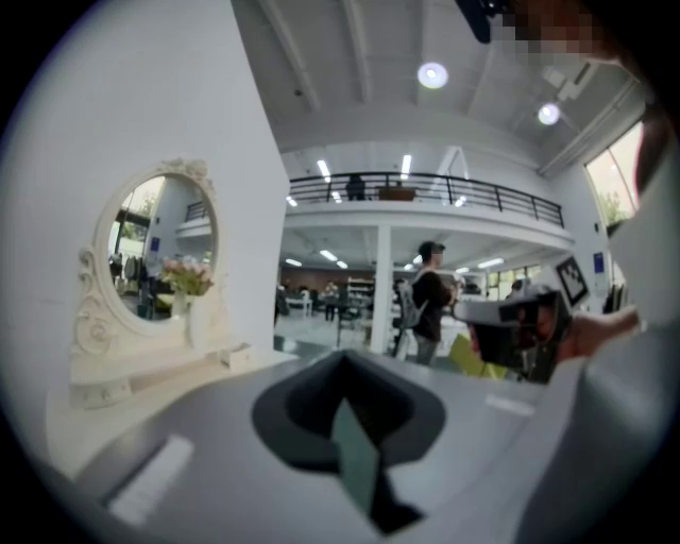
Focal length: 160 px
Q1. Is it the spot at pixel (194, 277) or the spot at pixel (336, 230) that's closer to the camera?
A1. the spot at pixel (194, 277)

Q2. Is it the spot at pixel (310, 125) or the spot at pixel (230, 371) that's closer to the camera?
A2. the spot at pixel (230, 371)

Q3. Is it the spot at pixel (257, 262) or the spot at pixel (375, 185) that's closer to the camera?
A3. the spot at pixel (257, 262)

